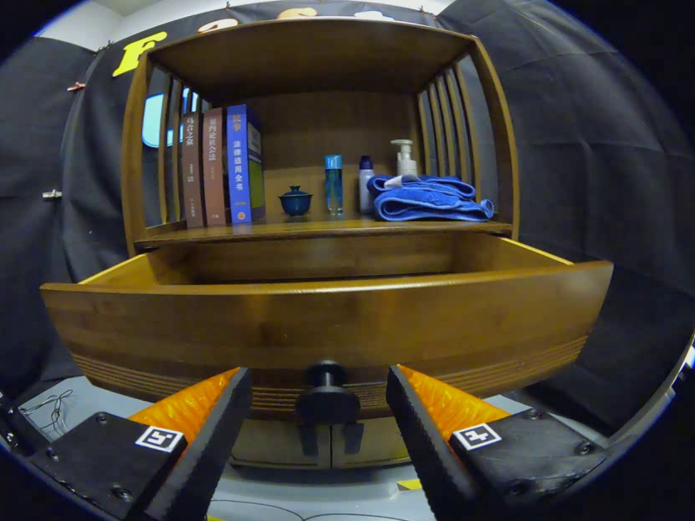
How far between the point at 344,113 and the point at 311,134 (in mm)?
107

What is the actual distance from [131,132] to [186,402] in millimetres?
403

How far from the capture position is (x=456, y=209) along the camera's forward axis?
1.235 ft

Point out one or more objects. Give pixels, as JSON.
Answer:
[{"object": "glossy wooden drawer", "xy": [331, 321]}]

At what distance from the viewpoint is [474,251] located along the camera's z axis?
378mm

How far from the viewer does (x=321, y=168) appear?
63.5 cm

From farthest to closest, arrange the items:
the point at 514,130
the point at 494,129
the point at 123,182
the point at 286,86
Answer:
the point at 514,130
the point at 286,86
the point at 494,129
the point at 123,182

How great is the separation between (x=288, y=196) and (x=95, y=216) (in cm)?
105.5

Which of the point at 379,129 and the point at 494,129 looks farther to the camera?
the point at 379,129

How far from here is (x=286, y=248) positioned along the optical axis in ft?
1.336

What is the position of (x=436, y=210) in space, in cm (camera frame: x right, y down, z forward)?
(13.0, -8.3, 38.0)

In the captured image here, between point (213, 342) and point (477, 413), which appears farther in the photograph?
point (213, 342)

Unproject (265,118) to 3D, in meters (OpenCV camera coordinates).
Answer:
(-0.194, -0.412, 0.582)

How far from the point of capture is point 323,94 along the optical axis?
1.905 ft

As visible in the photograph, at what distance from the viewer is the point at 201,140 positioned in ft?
1.395

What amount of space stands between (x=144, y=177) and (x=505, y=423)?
4.017ft

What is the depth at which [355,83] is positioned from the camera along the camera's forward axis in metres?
0.537

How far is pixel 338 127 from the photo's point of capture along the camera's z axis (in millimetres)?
609
